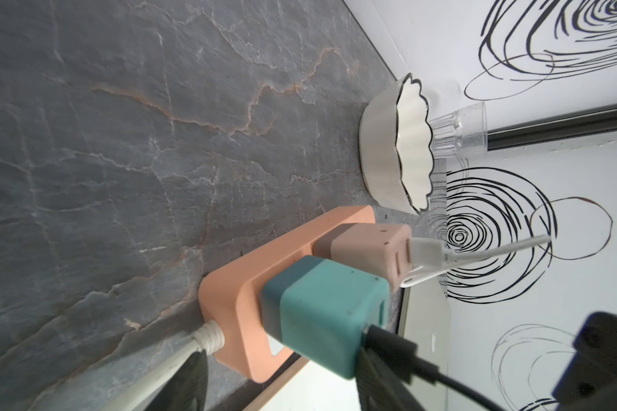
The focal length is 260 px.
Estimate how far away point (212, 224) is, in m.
0.139
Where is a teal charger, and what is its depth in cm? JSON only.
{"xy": [324, 299], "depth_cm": 10.2}
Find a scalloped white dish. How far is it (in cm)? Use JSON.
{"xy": [395, 132], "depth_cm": 23.2}
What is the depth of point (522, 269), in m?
0.571
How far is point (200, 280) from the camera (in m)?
0.133
